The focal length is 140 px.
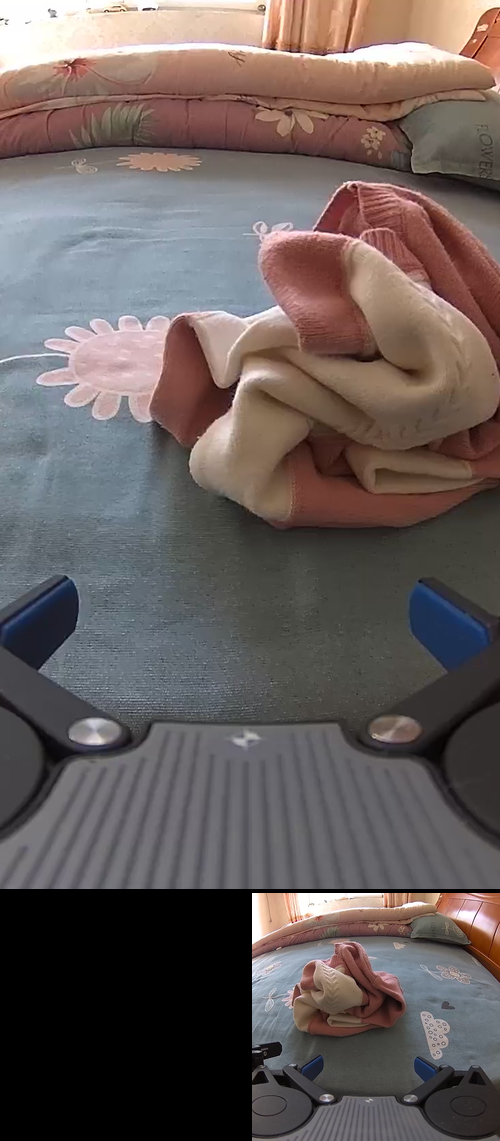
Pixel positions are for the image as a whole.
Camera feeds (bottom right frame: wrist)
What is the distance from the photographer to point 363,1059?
257 mm

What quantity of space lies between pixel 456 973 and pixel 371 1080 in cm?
54.5

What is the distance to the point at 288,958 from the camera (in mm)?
692

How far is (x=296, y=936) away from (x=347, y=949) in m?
1.016

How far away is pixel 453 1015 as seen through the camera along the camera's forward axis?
13.29 inches

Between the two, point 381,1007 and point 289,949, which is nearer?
point 381,1007

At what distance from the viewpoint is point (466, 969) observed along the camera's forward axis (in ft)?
1.871

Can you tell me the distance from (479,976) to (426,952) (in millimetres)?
305

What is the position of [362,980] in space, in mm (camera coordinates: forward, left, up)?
(261, 25, 69)

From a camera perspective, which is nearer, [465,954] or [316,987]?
[316,987]

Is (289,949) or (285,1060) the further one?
(289,949)

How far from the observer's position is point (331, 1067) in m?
0.244

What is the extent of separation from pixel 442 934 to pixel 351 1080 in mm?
988

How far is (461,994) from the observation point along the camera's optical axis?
1.332 feet

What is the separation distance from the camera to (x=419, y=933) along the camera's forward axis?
2.581 feet

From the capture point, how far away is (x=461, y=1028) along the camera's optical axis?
0.306 meters

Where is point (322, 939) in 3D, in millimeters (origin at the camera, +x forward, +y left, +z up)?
(930, 410, 606)
